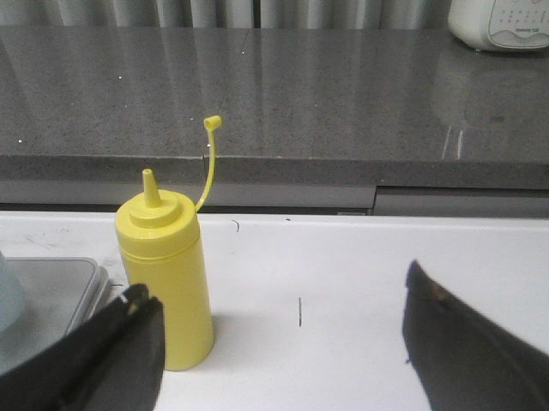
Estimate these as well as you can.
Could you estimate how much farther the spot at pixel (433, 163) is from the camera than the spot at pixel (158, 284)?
19.6 centimeters
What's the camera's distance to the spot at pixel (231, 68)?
79.6 centimeters
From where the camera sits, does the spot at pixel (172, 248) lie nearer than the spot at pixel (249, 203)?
yes
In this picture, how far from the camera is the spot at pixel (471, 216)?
58.2 centimeters
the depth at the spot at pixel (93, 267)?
44.9 centimeters
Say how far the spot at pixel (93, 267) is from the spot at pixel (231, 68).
48.2 centimeters
